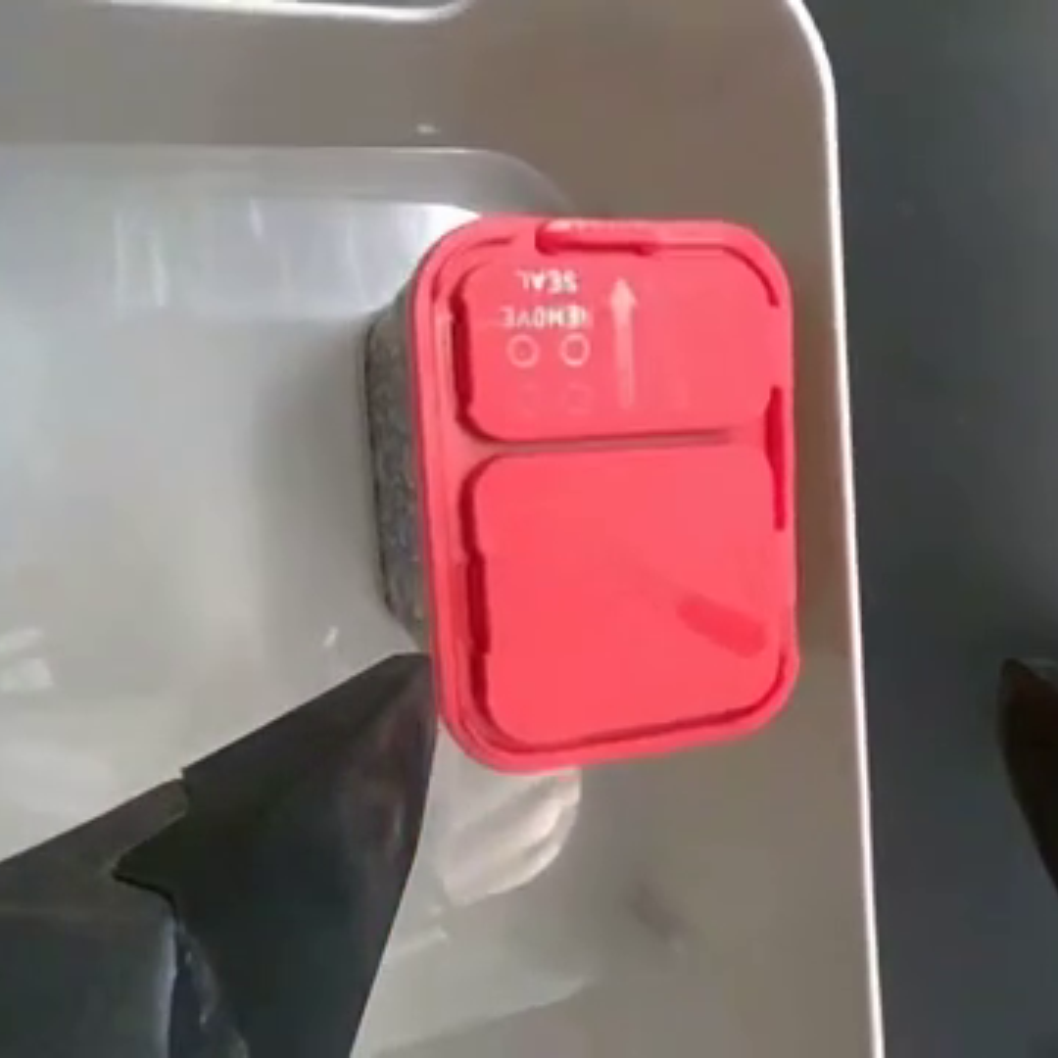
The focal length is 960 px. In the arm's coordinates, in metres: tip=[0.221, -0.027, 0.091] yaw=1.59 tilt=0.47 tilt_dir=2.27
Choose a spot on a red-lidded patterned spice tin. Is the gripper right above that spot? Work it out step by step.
Red-lidded patterned spice tin: at (606, 486)
Going straight down, the gripper lands at: (693, 674)
Offset right in the image ≈ -0.012 m
Offset up in the image ≈ 0.024 m
Image right, in the arm's axes = (cos(yaw), sin(yaw)) = (cos(1.59), sin(1.59)) = (-0.019, 1.000)
Image up, in the arm's axes = (-sin(yaw), cos(yaw)) = (-1.000, -0.019)
Move = offset right × image right + offset up × image up = -0.012 × (-0.019, 1.000) + 0.024 × (-1.000, -0.019) = (-0.024, -0.012) m
Goal = tip + move = (0.221, -0.027) + (-0.024, -0.012) = (0.197, -0.039) m
Length of the move = √((-0.024)² + (-0.012)²) = 0.027 m
Lined up (within 0.02 m)? 0.027 ≥ 0.02, so no
